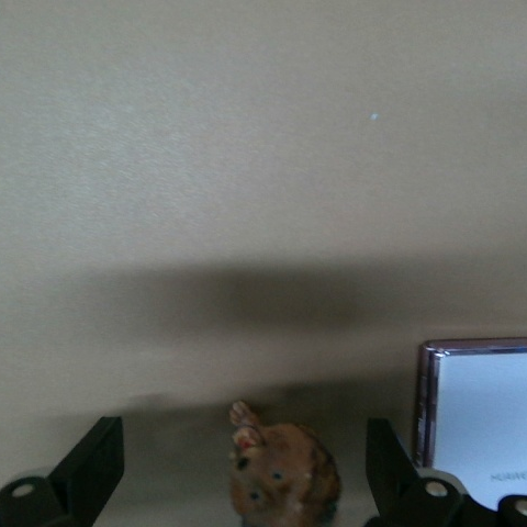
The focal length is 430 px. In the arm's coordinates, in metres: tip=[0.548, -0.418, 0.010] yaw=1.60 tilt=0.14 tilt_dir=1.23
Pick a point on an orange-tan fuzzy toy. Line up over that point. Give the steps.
Orange-tan fuzzy toy: at (284, 480)
Spot straight below the gripper: (245, 429)
Error right in the image ≈ 0.011 m
Error up in the image ≈ -0.005 m
Image right, in the arm's axes = (cos(yaw), sin(yaw)) = (cos(1.60), sin(1.60)) = (-0.029, 1.000)
Image up, in the arm's axes = (-sin(yaw), cos(yaw)) = (-1.000, -0.029)
Move = error right × image right + error up × image up = 0.011 × (-0.029, 1.000) + (-0.005) × (-1.000, -0.029) = (0.005, 0.011) m
Goal = tip + move = (0.548, -0.418) + (0.005, 0.011) = (0.553, -0.407) m
Distance to move = √(0.005² + 0.011²) = 0.012 m
Already lined up (within 0.02 m)? 0.012 < 0.02, so yes
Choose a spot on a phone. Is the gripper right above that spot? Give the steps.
Phone: at (502, 401)
Spot straight below the gripper: (245, 429)
Error right in the image ≈ 0.115 m
Error up in the image ≈ -0.002 m
Image right, in the arm's axes = (cos(yaw), sin(yaw)) = (cos(1.60), sin(1.60)) = (-0.029, 1.000)
Image up, in the arm's axes = (-sin(yaw), cos(yaw)) = (-1.000, -0.029)
Move = error right × image right + error up × image up = 0.115 × (-0.029, 1.000) + (-0.002) × (-1.000, -0.029) = (-0.001, 0.115) m
Goal = tip + move = (0.548, -0.418) + (-0.001, 0.115) = (0.547, -0.303) m
Distance to move = √((-0.001)² + 0.115²) = 0.115 m
Lined up (within 0.02 m)? 0.115 ≥ 0.02, so no
